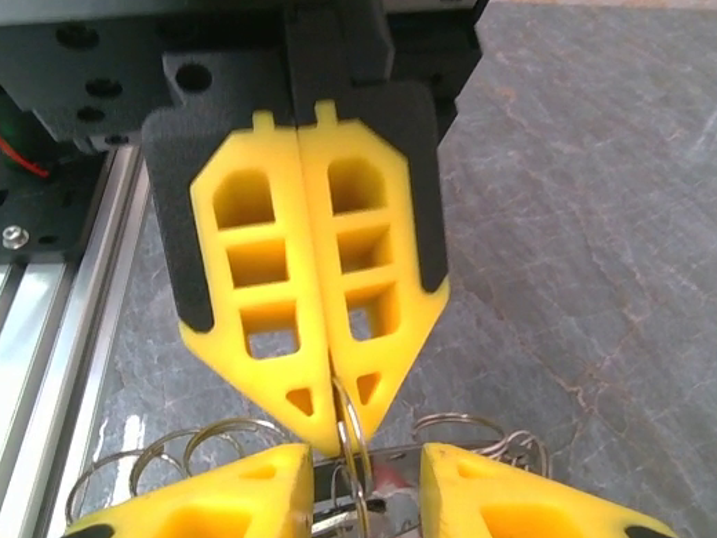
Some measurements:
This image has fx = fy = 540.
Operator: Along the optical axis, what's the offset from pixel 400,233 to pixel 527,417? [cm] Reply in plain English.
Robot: 16.9 cm, approximately.
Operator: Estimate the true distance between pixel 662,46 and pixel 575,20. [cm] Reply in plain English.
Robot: It's about 8.9 cm.
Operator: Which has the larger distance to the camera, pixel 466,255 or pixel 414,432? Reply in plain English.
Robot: Pixel 466,255 is further.
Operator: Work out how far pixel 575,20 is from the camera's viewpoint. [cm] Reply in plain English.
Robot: 54.8 cm.
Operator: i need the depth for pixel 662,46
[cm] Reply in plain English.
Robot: Somewhere near 52.6 cm.
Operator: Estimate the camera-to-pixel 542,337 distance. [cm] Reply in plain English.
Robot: I'd estimate 30.2 cm.
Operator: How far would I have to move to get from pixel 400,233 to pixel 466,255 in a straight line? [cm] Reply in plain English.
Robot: About 24.2 cm apart.
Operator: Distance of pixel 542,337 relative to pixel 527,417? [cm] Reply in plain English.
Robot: Approximately 5.1 cm.
